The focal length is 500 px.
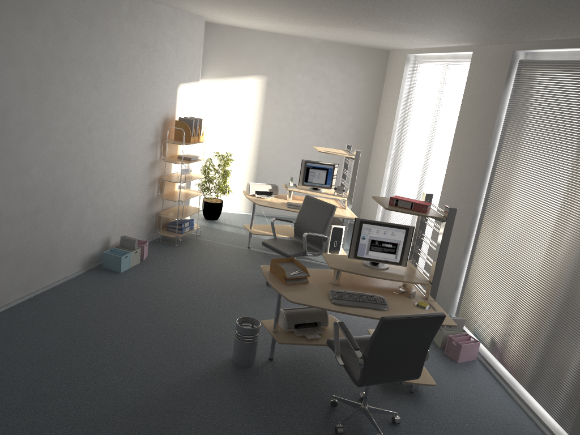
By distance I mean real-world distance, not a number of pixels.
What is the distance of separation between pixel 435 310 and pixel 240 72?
533 cm

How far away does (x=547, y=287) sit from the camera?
4202 millimetres

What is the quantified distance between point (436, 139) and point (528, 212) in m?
2.40

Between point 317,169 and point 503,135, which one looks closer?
point 503,135

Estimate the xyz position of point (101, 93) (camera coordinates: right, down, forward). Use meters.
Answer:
(-1.98, -1.30, 5.27)

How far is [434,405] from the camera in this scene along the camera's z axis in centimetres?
411

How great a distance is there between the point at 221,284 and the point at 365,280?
6.32ft

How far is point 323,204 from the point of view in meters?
5.86

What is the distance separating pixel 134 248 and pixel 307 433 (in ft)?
10.7

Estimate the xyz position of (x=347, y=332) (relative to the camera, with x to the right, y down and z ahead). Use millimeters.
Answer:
(400, 799, 3499)

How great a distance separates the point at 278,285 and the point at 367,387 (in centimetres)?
106

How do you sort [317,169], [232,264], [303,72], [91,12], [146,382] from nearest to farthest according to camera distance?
[146,382]
[91,12]
[232,264]
[317,169]
[303,72]

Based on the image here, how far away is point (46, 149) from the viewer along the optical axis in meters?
4.72

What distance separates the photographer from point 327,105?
836 centimetres

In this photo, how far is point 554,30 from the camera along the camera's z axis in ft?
12.2

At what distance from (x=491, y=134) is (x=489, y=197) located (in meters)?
0.65

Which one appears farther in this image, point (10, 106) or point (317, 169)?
point (317, 169)

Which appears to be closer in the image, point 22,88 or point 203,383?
point 203,383

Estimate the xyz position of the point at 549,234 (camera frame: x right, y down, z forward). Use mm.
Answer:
(2191, 146, 4238)

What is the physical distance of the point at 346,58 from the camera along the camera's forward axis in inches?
322

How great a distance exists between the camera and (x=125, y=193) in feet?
19.9

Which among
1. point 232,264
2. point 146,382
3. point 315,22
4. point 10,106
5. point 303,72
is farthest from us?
point 303,72

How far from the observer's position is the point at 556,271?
411 centimetres
